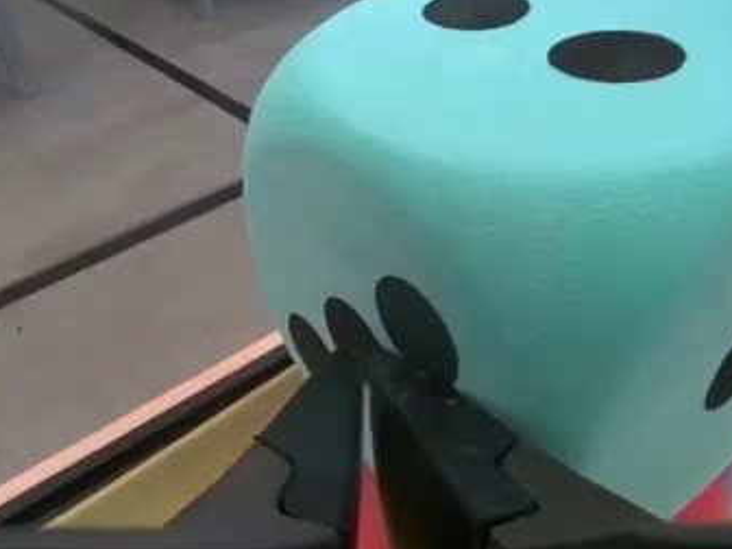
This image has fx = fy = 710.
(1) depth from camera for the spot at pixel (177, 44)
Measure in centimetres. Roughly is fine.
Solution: I'd estimate 298 centimetres.
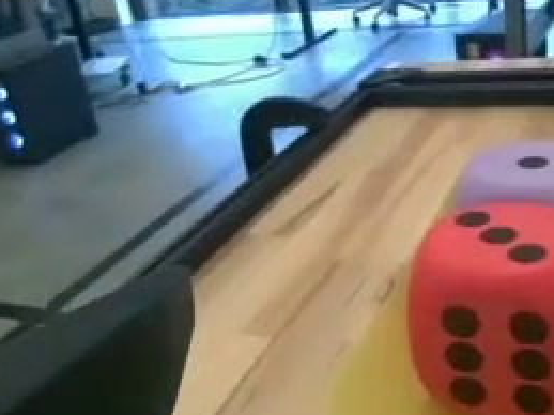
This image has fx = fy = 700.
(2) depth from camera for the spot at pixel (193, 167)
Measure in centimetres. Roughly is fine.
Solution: I'd estimate 323 centimetres.
